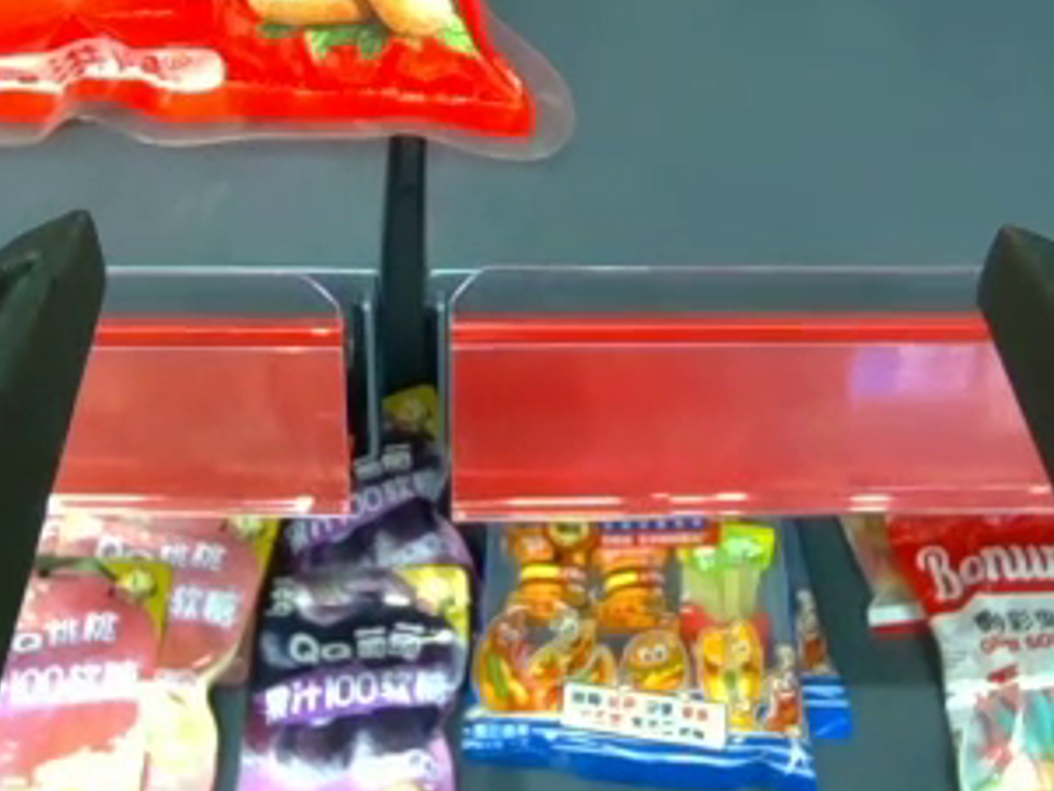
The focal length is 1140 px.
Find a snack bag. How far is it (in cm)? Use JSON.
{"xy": [632, 652], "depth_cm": 55.8}
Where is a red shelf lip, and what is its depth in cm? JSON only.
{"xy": [796, 414], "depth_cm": 21.5}
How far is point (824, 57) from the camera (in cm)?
26.4
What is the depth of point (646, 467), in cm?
22.0
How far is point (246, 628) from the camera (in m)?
0.576
